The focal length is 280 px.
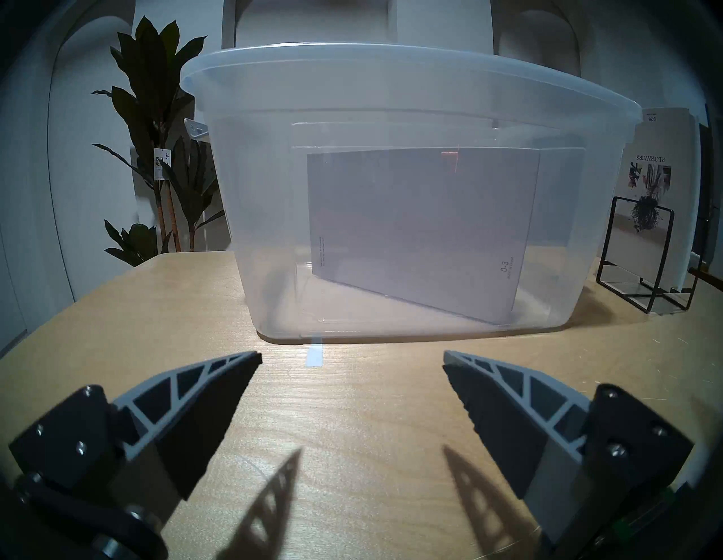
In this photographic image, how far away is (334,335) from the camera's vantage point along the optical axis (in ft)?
0.830

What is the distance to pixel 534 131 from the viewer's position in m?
0.182

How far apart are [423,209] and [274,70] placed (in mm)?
137

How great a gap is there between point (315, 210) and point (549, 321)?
0.255 m

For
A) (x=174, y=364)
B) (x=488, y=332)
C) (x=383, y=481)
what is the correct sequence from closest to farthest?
(x=383, y=481)
(x=174, y=364)
(x=488, y=332)

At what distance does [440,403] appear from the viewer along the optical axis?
0.610 feet

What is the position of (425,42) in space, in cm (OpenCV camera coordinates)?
(32.6, -109.6, 111.9)

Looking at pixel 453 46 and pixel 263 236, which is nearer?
pixel 263 236

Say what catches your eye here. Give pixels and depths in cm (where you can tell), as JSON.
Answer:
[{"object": "white book", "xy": [657, 188]}, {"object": "pale grey book", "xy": [422, 227], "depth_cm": 21.1}, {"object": "black wire rack", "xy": [625, 274]}, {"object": "clear storage box", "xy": [266, 195]}]

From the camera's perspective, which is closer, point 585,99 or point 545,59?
point 585,99

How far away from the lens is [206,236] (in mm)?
1314

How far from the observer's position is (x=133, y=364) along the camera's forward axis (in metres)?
0.215

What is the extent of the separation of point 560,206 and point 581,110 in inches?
3.12

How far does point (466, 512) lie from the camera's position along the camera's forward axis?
11.5 centimetres

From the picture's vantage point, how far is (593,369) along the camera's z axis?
208 millimetres

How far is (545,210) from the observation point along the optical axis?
211mm

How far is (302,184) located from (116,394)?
0.215 meters

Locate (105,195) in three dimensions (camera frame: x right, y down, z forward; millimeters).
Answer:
(-1404, -465, 1311)
